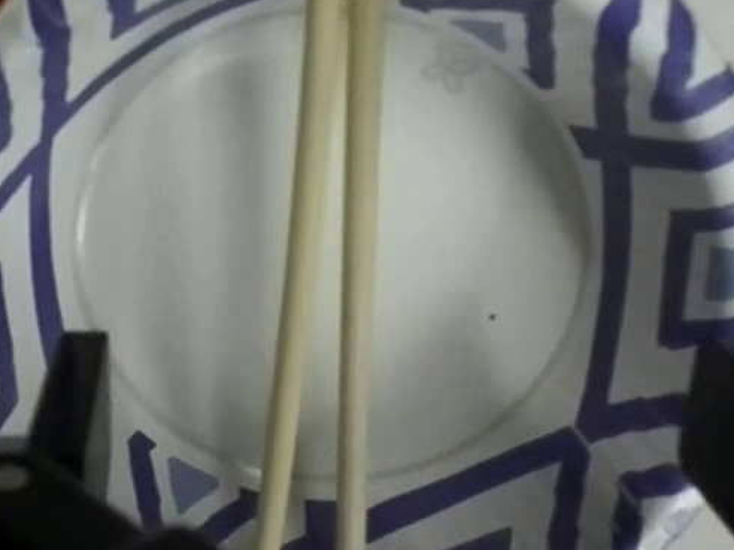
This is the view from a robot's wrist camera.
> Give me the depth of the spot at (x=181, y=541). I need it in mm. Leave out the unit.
96
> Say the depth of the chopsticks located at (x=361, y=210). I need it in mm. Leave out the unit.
168
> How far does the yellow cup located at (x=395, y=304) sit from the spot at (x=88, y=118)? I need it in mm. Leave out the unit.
Not in this picture
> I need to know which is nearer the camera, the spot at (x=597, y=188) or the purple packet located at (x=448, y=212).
Not in this picture
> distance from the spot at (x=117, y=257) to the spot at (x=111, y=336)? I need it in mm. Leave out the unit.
17
